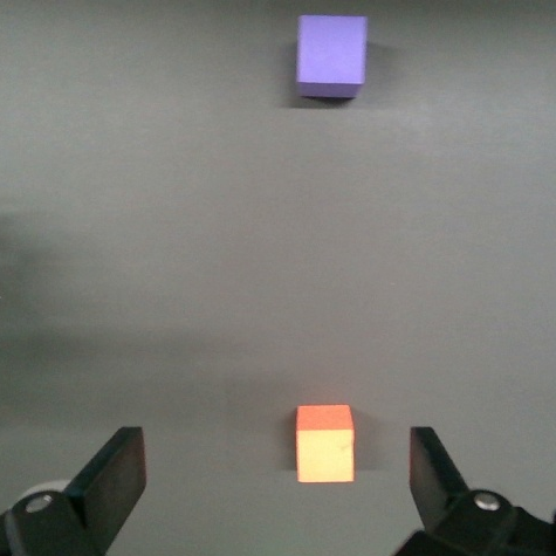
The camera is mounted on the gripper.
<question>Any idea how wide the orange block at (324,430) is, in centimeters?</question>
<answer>Around 6.2 centimeters, I'd say.</answer>
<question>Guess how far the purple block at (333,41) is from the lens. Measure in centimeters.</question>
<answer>It's about 42.2 centimeters away.</answer>
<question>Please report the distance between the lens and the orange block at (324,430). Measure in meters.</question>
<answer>The camera is 0.496 meters from the orange block at (324,430).</answer>
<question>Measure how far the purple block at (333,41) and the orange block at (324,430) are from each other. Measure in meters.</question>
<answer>About 0.395 meters, straight-line.</answer>
